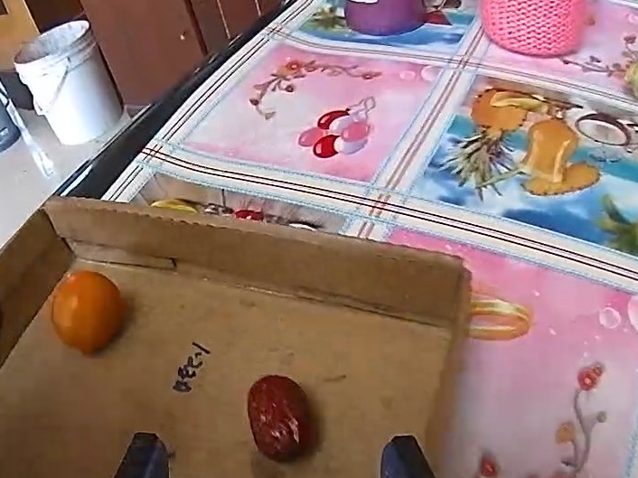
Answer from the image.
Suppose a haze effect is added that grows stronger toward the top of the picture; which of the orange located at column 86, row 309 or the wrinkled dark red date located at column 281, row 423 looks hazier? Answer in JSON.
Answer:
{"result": "the orange"}
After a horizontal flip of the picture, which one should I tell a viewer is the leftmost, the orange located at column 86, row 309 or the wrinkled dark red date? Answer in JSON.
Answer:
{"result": "the wrinkled dark red date"}
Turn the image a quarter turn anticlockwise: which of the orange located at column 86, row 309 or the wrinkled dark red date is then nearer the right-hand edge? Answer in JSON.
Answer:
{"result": "the wrinkled dark red date"}
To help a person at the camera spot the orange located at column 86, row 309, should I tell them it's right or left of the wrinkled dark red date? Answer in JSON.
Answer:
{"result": "left"}
